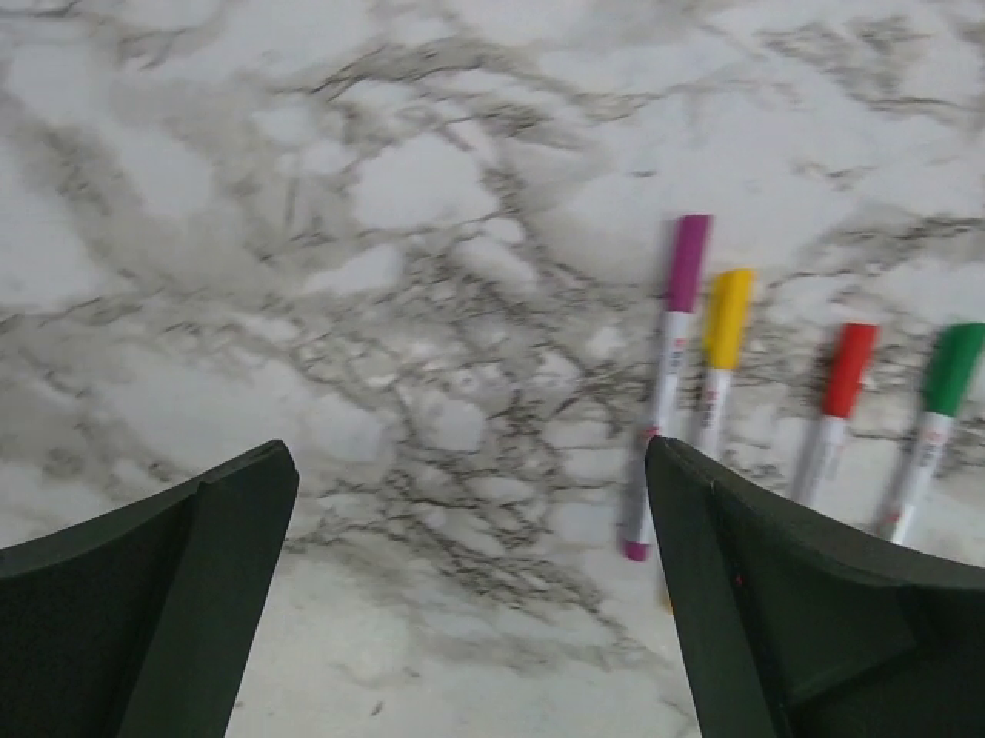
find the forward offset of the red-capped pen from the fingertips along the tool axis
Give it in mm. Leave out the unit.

45

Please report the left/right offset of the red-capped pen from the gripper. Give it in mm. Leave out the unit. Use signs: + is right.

137

